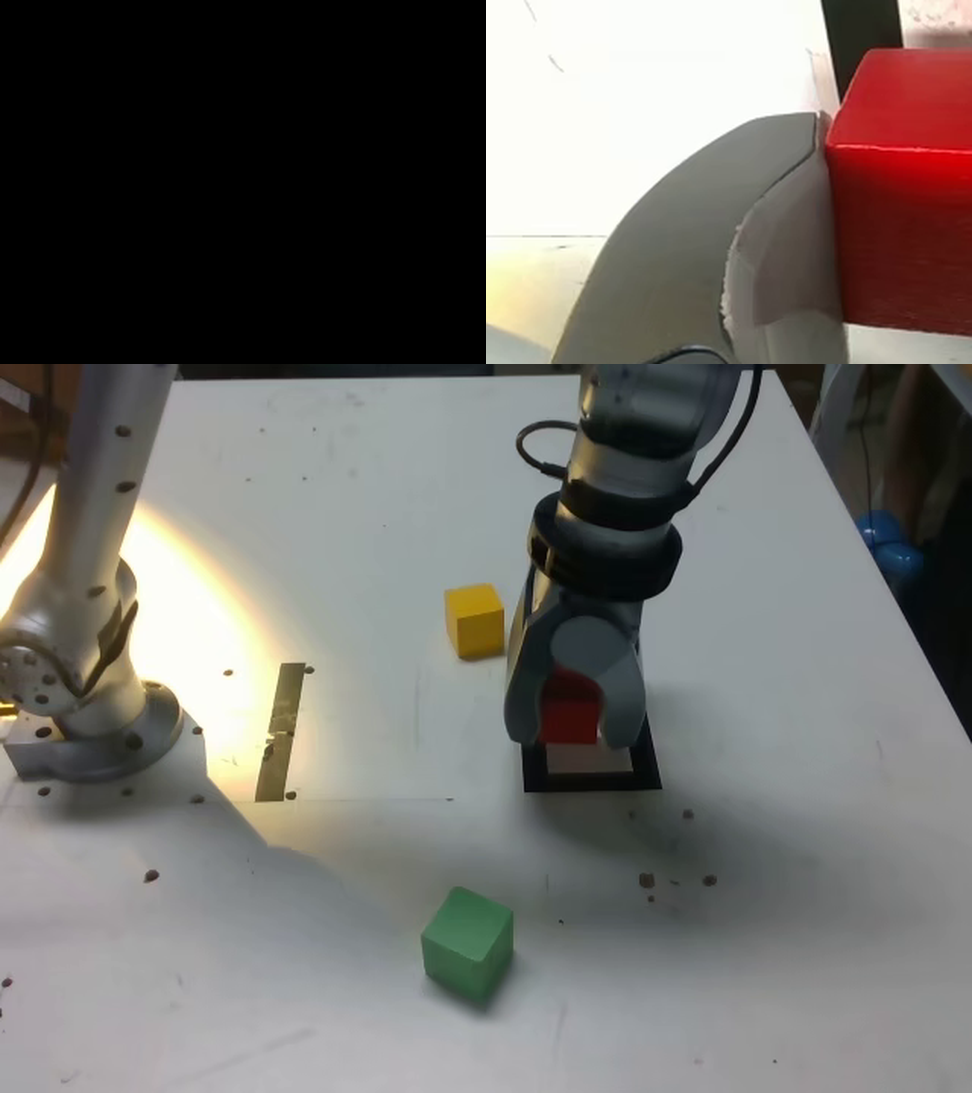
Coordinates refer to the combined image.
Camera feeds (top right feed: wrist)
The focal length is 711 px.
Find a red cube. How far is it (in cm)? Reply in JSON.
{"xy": [956, 194], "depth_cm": 11.1}
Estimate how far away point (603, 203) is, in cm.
21.9
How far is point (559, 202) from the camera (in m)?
0.222
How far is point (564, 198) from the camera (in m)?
0.221
